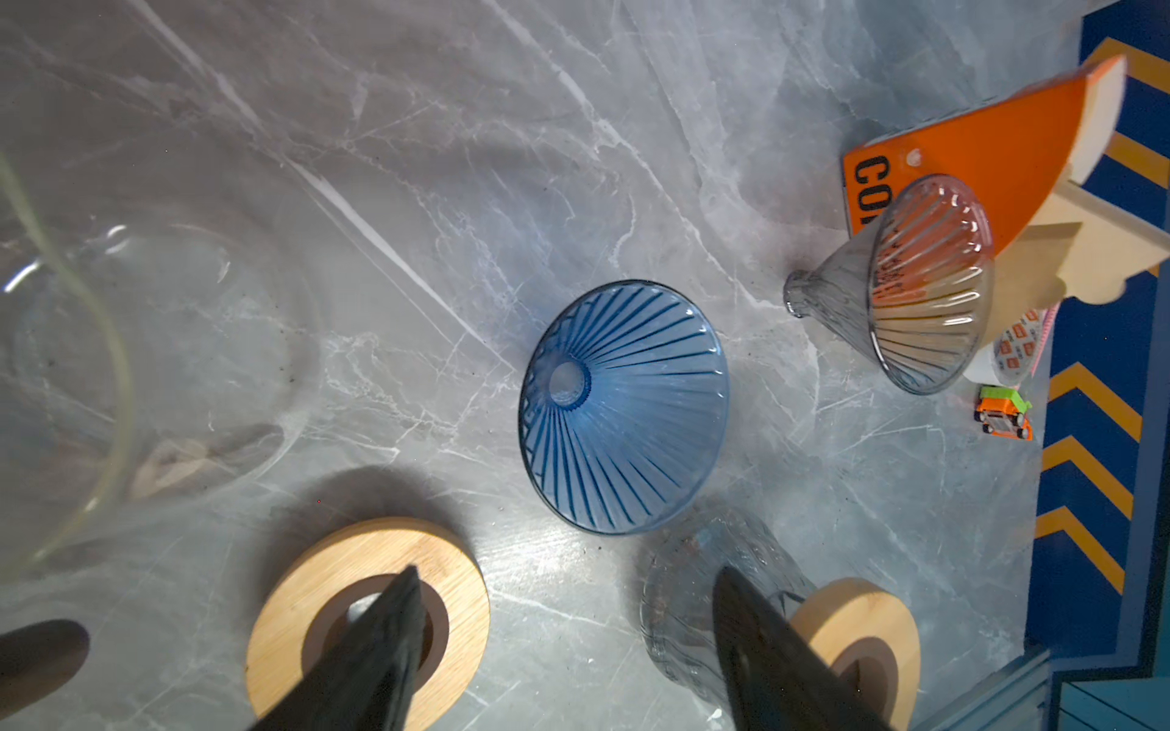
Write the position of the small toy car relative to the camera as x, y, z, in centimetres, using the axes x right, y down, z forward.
40.4, 4.6, 38.2

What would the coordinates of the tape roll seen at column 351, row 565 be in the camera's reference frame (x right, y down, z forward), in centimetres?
-9.3, 8.3, 17.6

